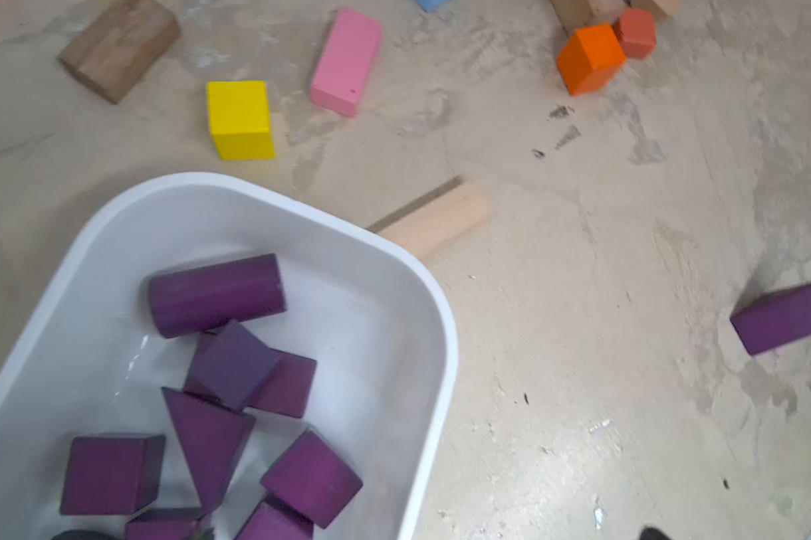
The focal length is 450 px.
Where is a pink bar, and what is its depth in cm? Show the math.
Location: (353, 39)
Endpoints: (329, 109), (362, 14)
Span in the image = √((362 − 329)² + (109 − 14)²) = 101 px
Actual span ≈ 6.1 cm
Depth = focal length × actual span ÷ span in the image = 450 × 6.1 ÷ 101 = 27.2 cm
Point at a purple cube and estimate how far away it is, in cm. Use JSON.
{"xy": [114, 463], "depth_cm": 19.1}
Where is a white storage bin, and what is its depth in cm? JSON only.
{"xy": [88, 368], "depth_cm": 19.4}
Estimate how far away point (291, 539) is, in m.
0.197
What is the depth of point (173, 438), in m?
0.223
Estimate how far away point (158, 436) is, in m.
0.213
